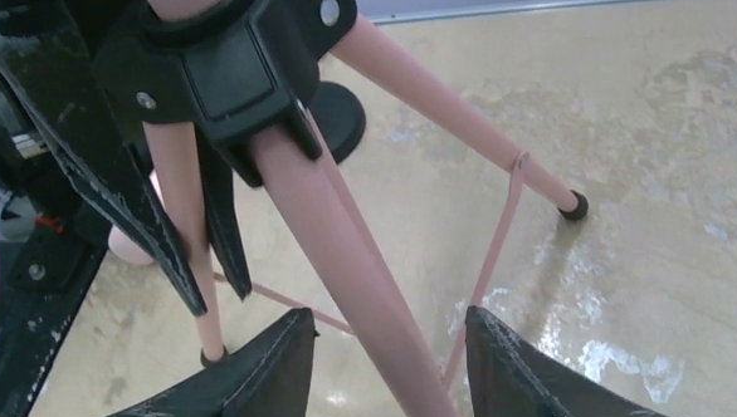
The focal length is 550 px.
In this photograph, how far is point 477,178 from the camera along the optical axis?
438mm

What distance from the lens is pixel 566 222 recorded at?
0.394 metres

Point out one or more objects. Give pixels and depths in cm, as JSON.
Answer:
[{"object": "thin pink brace", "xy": [493, 250], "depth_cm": 39.3}, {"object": "black plastic hub", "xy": [225, 53], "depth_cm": 11.5}]

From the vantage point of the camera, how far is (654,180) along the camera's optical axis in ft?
1.293

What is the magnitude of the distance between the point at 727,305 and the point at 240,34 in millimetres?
344

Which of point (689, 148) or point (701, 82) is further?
point (701, 82)

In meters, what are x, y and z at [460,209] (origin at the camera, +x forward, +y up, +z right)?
(0.426, -0.001, 0.072)

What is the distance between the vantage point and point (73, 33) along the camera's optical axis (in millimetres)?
149

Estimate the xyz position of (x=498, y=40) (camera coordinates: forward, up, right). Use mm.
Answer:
(525, 159, 124)

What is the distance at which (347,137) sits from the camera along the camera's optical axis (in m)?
0.486

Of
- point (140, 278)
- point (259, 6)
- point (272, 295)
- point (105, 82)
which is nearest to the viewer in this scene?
point (259, 6)

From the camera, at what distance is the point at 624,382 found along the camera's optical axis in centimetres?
31.9

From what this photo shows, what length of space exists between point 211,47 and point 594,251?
327 mm

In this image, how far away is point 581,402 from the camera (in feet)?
0.253

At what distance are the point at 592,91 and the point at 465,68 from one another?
11.8 centimetres

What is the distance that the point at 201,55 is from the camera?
11.7 cm

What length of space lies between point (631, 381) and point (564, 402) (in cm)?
28.6

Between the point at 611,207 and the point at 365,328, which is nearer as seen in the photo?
the point at 365,328
